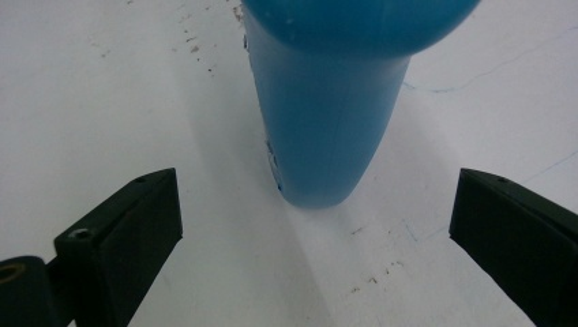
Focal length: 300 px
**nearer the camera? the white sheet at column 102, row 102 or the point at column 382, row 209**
The point at column 382, row 209, by the look of it.

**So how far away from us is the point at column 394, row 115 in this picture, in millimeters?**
I'd say 195 mm.

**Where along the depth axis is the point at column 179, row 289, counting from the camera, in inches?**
Maybe 6.5 in.

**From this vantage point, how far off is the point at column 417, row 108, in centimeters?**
It's roughly 19.6 cm from the lens.

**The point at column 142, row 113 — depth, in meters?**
Looks like 0.202 m.

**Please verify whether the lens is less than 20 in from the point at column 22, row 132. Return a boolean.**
True

